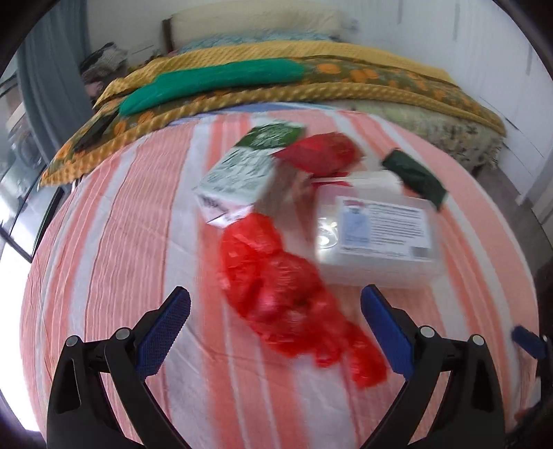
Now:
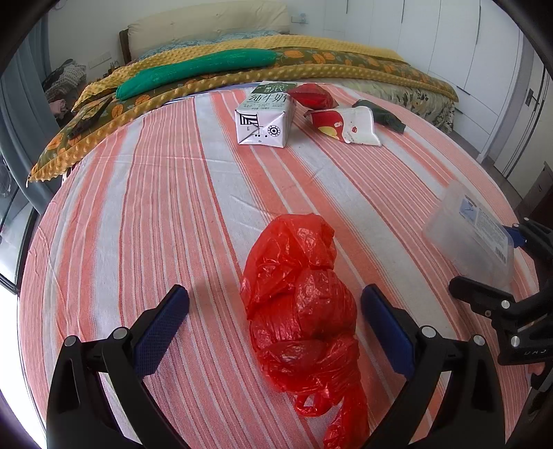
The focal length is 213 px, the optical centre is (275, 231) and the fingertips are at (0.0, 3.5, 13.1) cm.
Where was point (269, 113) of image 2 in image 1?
[233, 202]
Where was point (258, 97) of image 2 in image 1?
[237, 158]
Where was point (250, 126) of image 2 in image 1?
[214, 209]
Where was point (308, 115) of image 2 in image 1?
[307, 186]
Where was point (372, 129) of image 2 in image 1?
[394, 207]
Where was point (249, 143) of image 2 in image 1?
[217, 225]
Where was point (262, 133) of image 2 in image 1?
[230, 218]
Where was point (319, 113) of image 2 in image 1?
[322, 184]
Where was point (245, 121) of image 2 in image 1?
[207, 203]
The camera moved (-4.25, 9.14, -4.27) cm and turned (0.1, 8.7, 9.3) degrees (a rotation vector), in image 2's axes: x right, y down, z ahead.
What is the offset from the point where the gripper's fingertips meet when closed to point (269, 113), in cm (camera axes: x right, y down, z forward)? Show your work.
Same point in image 1: (233, 202)
Lens distortion: too large to triangulate
Depth by eye ≈ 16.5 cm
Right of the camera ≈ -0.5 cm
Down from the camera ≈ -10.3 cm
Offset = (right, down, depth) - fingertips = (-0.5, -10.3, 16.5) - (0.0, 3.5, 13.1) = (-0.5, -13.8, 3.4) cm
Is that point where the fingertips would close? no
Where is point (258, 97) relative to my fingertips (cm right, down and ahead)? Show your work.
Same point in image 1: (237, 158)
Lens distortion: too large to triangulate
Depth by eye ≈ 18.9 cm
Right of the camera ≈ -1.8 cm
Down from the camera ≈ -13.9 cm
Offset = (right, down, depth) - fingertips = (-1.8, -13.9, 18.9) - (0.0, 3.5, 13.1) = (-1.8, -17.4, 5.8) cm
Is that point where the fingertips would close? no
